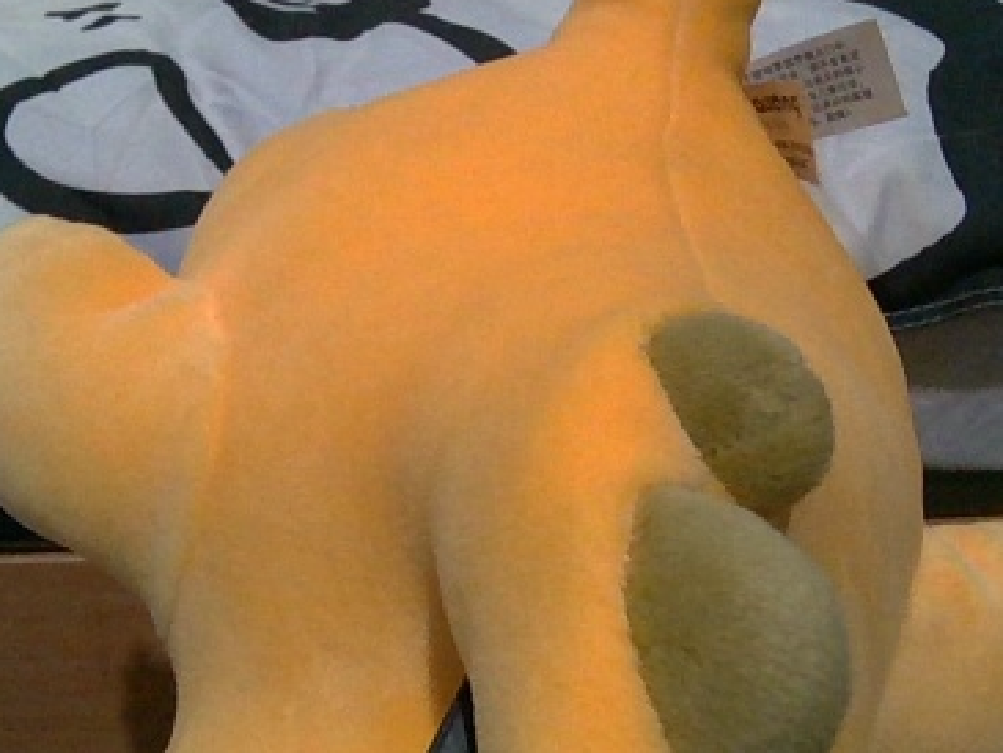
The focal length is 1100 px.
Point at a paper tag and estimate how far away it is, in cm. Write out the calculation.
Position in the image: (847, 75)
Opposite edges: (809, 42), (839, 133)
Span in pixels = sqrt((839 - 809)^2 + (133 - 42)^2) = 96 px
Physical span ≈ 2.5 cm
Distance = focal length * physical span / span in pixels = 1100 * 2.5 / 96 = 28.6 cm
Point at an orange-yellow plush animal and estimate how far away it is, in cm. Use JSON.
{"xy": [528, 306], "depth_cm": 12.2}
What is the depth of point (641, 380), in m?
0.08
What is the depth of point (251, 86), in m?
0.30
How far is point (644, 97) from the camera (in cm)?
16.1
